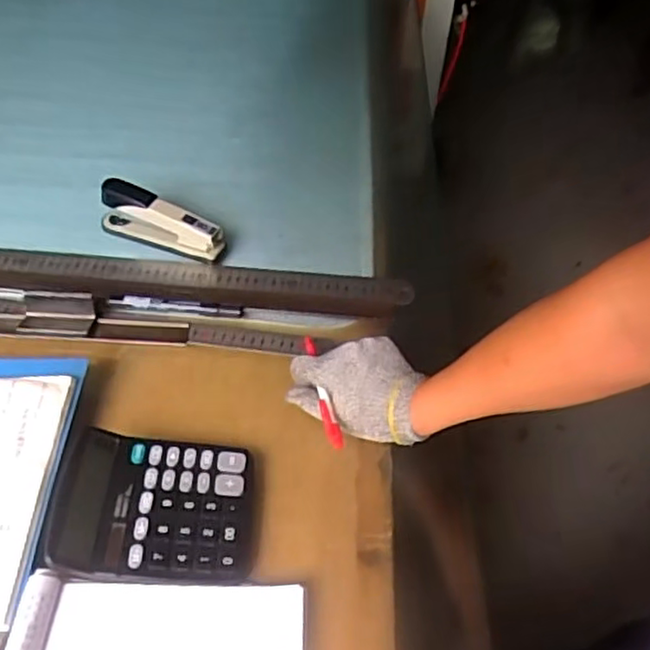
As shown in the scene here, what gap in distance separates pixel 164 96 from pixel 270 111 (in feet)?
0.554

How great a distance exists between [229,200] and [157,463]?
398 mm

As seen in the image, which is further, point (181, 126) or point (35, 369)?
point (181, 126)

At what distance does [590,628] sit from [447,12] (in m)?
1.903

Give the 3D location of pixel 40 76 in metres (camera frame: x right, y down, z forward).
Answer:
(-0.446, -0.389, 1.034)

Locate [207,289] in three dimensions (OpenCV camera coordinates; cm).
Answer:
(-12.7, -3.9, 71.5)

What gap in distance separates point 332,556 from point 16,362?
0.337 meters

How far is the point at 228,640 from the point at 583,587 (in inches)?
42.05

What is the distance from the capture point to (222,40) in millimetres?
1103

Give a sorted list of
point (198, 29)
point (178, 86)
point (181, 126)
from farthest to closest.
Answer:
point (198, 29), point (178, 86), point (181, 126)

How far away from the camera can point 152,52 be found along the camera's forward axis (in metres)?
1.158

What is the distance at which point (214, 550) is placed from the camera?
501 millimetres

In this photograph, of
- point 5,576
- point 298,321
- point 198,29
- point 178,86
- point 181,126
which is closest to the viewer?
point 5,576

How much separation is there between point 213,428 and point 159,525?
0.381 feet

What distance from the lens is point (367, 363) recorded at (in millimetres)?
579

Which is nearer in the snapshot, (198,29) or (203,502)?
(203,502)

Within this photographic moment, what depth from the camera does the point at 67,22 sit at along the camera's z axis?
3.724ft

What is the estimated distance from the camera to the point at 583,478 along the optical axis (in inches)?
63.38

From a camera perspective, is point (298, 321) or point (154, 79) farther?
point (154, 79)

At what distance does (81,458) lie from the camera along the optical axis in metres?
0.525

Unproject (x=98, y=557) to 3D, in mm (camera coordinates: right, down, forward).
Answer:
(-165, 169, 481)

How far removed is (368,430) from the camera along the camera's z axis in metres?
0.574

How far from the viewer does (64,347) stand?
659 mm
